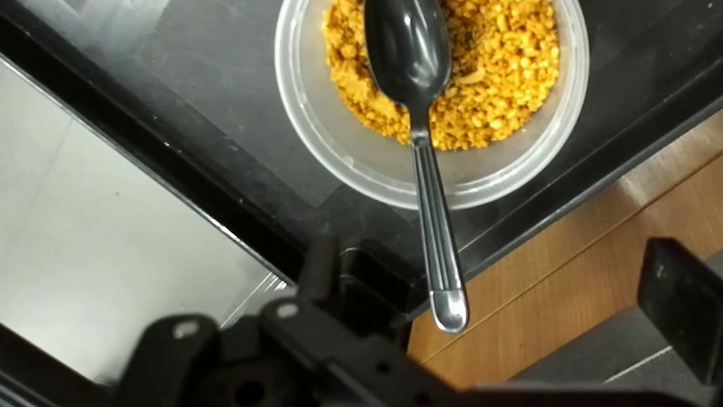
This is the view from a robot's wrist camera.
Please tell me the depth of the black spoon seen at 426,158 as seen from the camera.
(A) 12.2 cm
(B) 41.9 cm
(C) 22.6 cm
(D) 77.5 cm
(C) 22.6 cm
Which is closer to the camera if you compare the point at 349,277 and the point at 498,34?
(A) the point at 498,34
(B) the point at 349,277
(A) the point at 498,34
Estimate the camera's range to the point at 7,6.
(A) 17.2 cm
(B) 6.2 cm
(C) 28.6 cm
(D) 10.3 cm
(C) 28.6 cm
What's the camera's distance to the point at 95,78?
(A) 29.7 cm
(B) 115.0 cm
(C) 58.4 cm
(A) 29.7 cm
